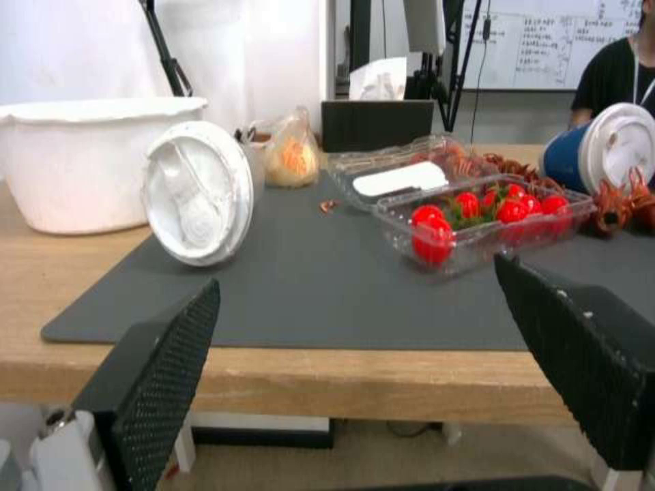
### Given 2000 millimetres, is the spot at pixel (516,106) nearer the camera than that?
No

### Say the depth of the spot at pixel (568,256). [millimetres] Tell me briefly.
The spot at pixel (568,256) sits 294 millimetres from the camera.

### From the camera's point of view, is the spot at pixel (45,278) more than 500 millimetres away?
No

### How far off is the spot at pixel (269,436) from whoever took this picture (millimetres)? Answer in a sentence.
Judging by eye, the spot at pixel (269,436) is 1115 millimetres from the camera.

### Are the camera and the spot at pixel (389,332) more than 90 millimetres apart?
Yes

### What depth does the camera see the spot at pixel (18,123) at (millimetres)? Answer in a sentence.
Seen from the camera, the spot at pixel (18,123) lies at a depth of 296 millimetres.

